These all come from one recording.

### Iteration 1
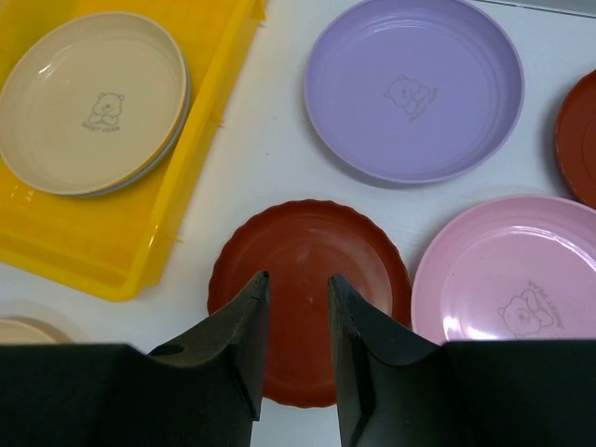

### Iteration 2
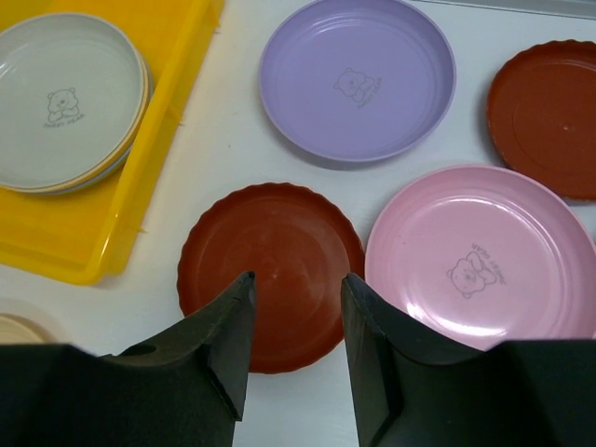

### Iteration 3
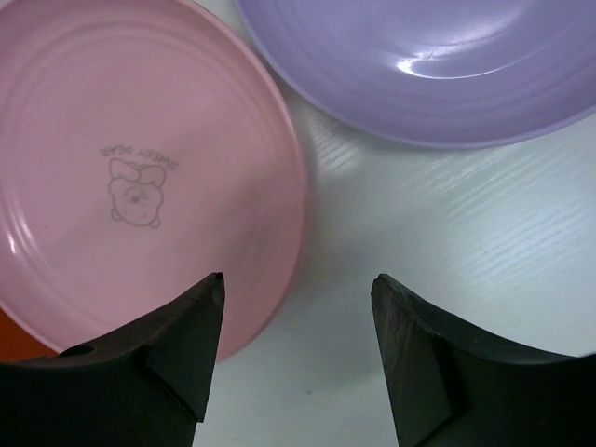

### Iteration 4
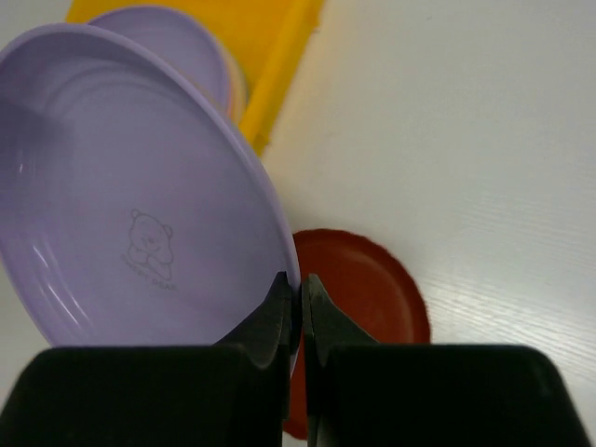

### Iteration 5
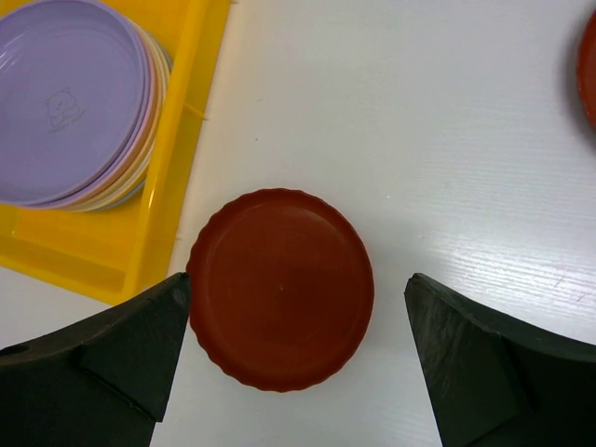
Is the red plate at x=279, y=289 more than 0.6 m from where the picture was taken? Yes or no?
no
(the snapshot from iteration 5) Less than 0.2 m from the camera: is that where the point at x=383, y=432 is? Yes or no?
no
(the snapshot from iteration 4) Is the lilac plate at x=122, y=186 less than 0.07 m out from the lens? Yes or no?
no
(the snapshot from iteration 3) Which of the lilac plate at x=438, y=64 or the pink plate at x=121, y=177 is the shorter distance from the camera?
lilac plate
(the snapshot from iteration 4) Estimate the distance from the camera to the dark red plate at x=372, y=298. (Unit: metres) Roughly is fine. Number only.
0.31
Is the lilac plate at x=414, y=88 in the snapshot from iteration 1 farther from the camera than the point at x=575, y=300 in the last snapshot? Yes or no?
yes
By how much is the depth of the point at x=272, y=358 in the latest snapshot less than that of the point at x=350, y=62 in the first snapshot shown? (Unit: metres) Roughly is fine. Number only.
0.05
